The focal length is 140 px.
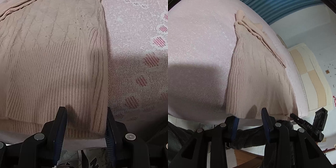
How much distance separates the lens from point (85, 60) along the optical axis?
0.482 feet

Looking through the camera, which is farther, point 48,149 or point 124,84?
point 124,84

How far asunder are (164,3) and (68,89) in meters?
0.19

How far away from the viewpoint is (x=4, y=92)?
0.17 meters

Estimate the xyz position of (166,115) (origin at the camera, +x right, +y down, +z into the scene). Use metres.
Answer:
(0.084, 0.033, 0.119)

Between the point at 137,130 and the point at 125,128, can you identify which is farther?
the point at 137,130

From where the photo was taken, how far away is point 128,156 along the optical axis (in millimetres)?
66

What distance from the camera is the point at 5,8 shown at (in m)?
0.32

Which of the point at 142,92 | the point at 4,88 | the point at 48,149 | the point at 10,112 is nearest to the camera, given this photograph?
the point at 48,149

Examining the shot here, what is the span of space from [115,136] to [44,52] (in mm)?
141

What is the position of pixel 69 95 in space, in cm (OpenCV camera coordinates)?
(-1.4, 1.1, 13.6)

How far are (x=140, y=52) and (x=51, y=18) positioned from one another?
158 millimetres

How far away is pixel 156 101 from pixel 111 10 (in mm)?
143

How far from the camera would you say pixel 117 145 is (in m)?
0.07

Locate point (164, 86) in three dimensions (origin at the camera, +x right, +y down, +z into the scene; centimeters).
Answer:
(7.5, 0.4, 11.4)

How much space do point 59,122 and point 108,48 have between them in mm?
98

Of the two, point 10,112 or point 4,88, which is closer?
point 10,112

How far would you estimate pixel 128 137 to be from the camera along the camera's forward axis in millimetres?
75

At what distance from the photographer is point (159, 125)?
0.12 m

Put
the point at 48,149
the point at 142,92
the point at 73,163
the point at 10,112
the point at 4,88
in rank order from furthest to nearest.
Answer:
the point at 73,163, the point at 4,88, the point at 10,112, the point at 142,92, the point at 48,149

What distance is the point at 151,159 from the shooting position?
6.3 centimetres

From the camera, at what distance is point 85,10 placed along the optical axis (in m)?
0.19

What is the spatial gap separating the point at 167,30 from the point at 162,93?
0.265ft
